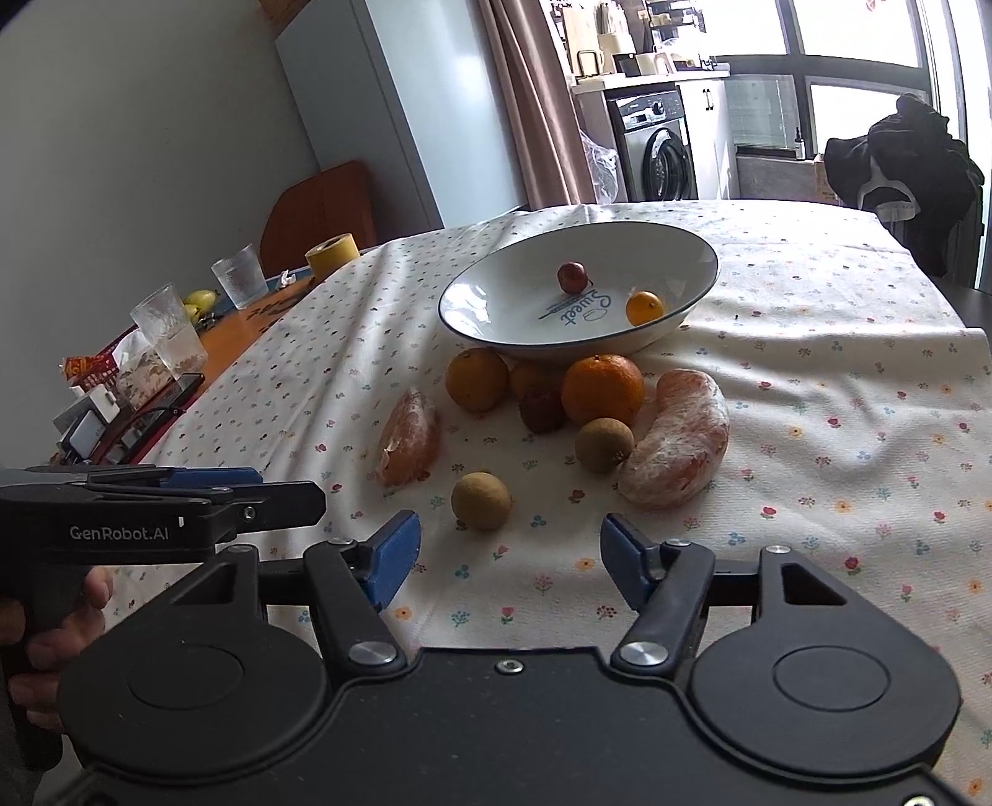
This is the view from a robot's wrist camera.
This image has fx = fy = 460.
**Need the closer of the small round tan-brown fruit at <480, 499> and the small orange fruit at <645, 306> to the camera. Answer in a sentence.**
The small round tan-brown fruit at <480, 499> and the small orange fruit at <645, 306> differ in depth, and the closer of them is the small round tan-brown fruit.

**what is distance of the white bowl at <508, 303> to the camera
Answer in a sentence.**
The camera is separated from the white bowl at <508, 303> by 37 centimetres.

**Tell me how wide the small round tan-brown fruit at <480, 499> is. Answer in a sentence.**
Side to side, the width of the small round tan-brown fruit at <480, 499> is about 3 centimetres.

